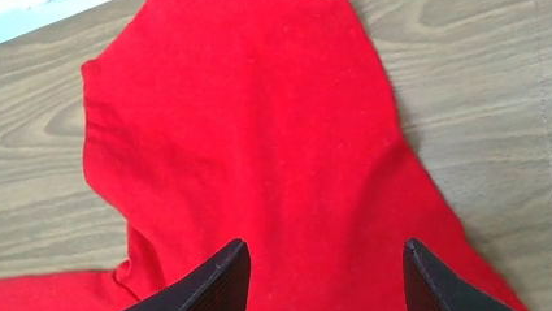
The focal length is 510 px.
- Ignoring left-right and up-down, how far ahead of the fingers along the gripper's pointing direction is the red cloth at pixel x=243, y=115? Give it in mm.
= 106
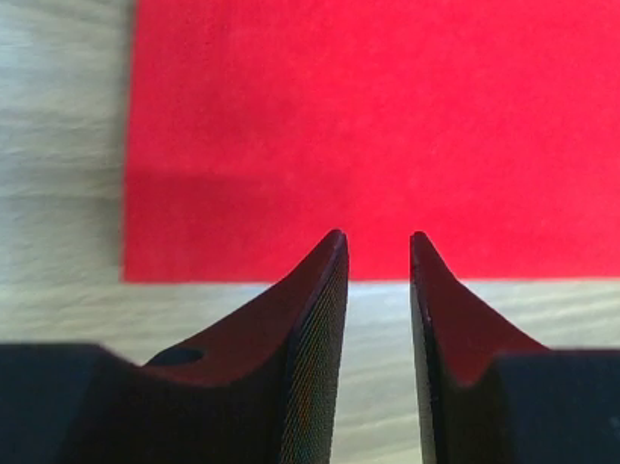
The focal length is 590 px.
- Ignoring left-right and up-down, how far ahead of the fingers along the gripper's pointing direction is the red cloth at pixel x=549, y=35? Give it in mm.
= 107
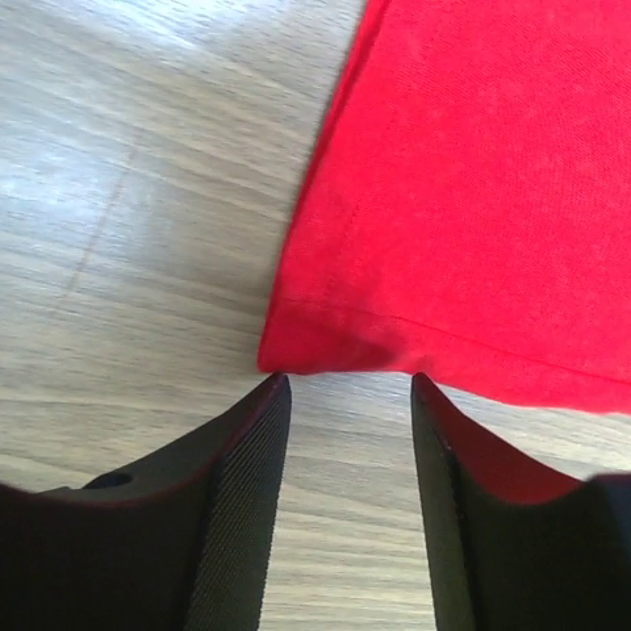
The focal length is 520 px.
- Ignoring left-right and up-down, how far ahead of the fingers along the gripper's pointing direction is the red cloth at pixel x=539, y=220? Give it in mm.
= 42
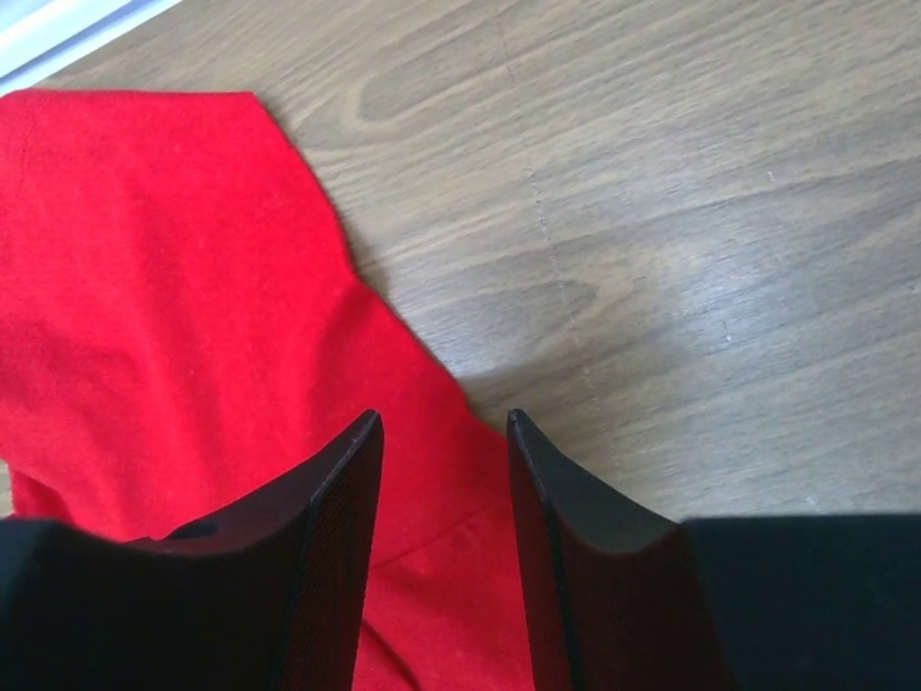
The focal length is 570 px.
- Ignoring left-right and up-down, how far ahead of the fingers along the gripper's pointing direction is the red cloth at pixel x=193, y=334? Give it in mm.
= 46
